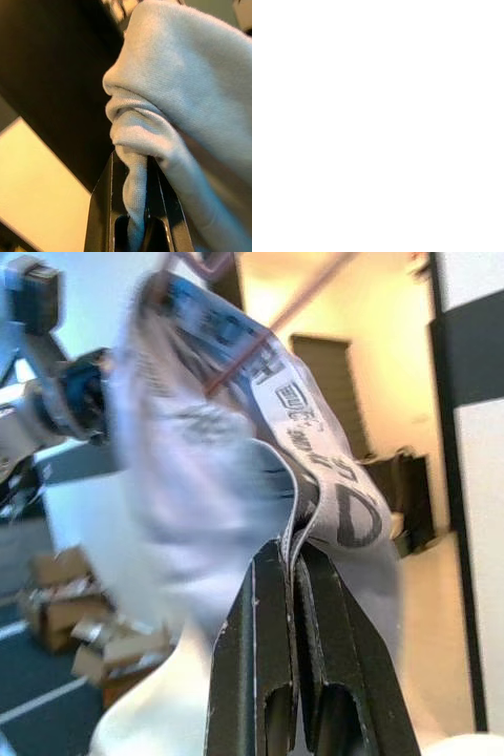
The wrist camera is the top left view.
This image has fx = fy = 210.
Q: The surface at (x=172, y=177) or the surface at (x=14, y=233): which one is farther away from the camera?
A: the surface at (x=14, y=233)
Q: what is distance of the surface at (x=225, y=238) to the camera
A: about 9.0 cm
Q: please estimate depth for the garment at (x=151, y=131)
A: about 7.2 cm
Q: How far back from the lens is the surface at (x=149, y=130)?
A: about 7.2 cm
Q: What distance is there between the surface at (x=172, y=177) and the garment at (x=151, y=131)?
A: about 1.8 cm
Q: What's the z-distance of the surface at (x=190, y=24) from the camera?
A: about 7.6 cm
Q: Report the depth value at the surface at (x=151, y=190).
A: about 7.2 cm
